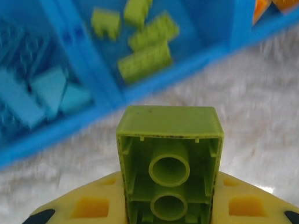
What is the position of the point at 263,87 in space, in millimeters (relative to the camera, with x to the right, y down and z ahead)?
(157, -34, 302)

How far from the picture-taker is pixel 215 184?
7.4 cm

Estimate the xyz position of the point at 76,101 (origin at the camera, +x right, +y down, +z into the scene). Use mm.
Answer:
(-81, -12, 258)

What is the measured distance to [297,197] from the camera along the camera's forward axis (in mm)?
298

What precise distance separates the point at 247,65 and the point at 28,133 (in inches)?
11.48

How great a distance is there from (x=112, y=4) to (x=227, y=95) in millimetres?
195

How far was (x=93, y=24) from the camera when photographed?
0.861ft

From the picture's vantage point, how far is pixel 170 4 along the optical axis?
0.299 metres

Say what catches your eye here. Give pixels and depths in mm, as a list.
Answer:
- blue bin (168, 75): 242 mm
- lime green brick (170, 136): 65 mm

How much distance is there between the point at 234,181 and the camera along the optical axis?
7.7 centimetres

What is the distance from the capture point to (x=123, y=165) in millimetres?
70

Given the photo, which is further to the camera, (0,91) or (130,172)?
(0,91)

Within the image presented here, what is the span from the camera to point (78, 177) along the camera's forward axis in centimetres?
29.0

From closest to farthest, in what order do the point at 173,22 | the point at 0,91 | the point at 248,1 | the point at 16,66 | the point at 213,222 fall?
1. the point at 213,222
2. the point at 248,1
3. the point at 0,91
4. the point at 16,66
5. the point at 173,22

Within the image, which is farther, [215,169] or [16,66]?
[16,66]

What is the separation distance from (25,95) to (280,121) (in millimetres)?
314

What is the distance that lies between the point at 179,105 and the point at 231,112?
2.78 inches

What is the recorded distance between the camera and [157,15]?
0.298 metres
